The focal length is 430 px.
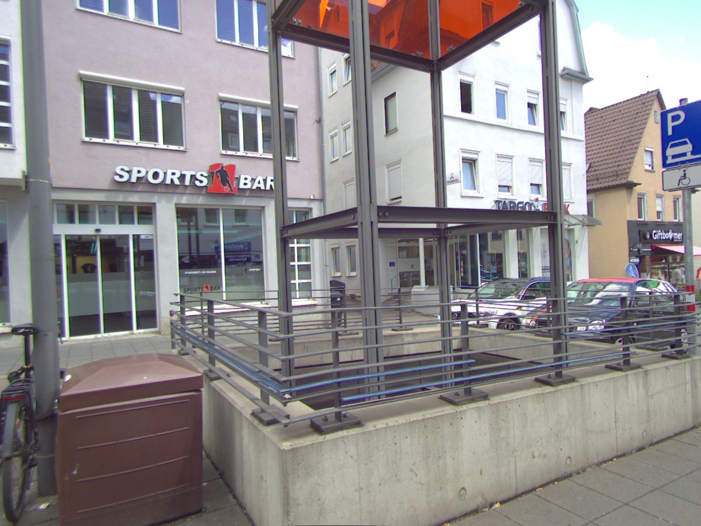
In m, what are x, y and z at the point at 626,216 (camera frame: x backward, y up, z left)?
(-23.45, 2.38, -14.70)

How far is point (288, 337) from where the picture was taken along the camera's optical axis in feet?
35.0

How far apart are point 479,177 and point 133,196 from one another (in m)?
12.6

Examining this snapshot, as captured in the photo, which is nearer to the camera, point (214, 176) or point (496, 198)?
point (214, 176)

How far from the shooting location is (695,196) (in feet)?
99.2

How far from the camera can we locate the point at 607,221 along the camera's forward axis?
78.3 feet

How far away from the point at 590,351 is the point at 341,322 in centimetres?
306

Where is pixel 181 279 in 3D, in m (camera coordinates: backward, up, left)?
(-11.53, -0.43, 4.57)

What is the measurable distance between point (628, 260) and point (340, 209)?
24407 mm

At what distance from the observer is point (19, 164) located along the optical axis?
2.74 metres

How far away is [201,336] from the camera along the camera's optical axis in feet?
34.3

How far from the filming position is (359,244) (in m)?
3.27

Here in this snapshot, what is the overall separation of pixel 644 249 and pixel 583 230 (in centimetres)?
606

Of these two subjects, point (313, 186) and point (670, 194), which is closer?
point (313, 186)

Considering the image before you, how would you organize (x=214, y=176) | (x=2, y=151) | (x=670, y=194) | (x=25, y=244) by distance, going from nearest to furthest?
(x=25, y=244)
(x=2, y=151)
(x=214, y=176)
(x=670, y=194)

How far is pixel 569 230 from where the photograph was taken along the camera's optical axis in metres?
20.6

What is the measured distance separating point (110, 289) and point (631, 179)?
2544 cm

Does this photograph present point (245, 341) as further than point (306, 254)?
No

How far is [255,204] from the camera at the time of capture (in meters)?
12.6

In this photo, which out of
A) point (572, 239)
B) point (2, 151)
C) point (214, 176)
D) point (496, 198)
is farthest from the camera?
point (572, 239)

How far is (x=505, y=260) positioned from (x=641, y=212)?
11.7 m

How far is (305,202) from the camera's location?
43.5 feet

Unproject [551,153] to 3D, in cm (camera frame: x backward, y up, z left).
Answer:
(-460, 110, -211)
